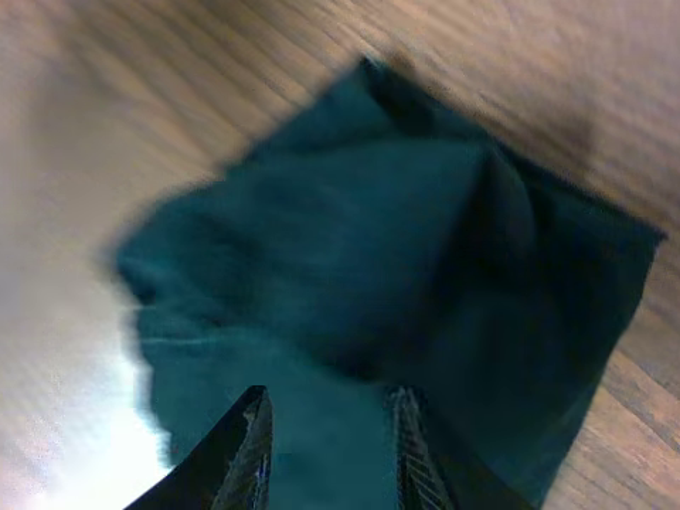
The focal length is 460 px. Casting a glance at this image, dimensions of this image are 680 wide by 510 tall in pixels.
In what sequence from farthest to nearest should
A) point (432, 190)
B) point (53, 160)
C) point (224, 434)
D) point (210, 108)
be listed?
1. point (53, 160)
2. point (210, 108)
3. point (432, 190)
4. point (224, 434)

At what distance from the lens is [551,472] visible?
17.1cm

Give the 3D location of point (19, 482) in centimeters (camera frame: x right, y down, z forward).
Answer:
(-16.8, 11.9, 23.6)

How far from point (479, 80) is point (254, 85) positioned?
0.325 feet

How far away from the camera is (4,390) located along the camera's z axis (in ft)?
0.791

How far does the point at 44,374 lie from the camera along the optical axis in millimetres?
235

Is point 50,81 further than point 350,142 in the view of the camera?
Yes

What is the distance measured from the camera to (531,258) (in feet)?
0.552

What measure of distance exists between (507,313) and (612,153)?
2.85 inches

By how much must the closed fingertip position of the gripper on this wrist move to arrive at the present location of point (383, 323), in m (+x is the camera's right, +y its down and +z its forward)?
(0.016, -0.011, 0.064)

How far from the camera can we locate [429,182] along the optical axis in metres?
0.161

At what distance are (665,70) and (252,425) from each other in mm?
189

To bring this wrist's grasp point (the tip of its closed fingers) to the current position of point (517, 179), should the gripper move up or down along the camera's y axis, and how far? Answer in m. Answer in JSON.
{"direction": "up", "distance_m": 0.062}

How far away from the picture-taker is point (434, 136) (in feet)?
0.603

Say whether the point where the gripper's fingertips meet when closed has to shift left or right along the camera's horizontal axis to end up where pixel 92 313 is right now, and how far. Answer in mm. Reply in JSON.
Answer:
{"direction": "left", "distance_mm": 123}

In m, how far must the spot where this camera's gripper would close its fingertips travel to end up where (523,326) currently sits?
0.098

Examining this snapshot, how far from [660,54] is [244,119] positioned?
168 mm

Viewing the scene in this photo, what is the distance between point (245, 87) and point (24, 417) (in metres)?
0.205

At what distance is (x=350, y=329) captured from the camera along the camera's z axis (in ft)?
0.521

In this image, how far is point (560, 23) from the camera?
17.8cm

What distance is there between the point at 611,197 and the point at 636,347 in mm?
56

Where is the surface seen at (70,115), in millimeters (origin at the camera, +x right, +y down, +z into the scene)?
(-142, -73, 237)

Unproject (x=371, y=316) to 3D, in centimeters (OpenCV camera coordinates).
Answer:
(1.1, 2.1, 15.9)

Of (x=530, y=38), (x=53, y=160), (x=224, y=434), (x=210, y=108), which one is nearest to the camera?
(x=224, y=434)

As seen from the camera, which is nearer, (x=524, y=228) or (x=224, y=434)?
(x=224, y=434)

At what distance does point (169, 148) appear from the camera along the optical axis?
0.221 metres

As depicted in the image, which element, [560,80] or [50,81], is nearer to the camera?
[560,80]
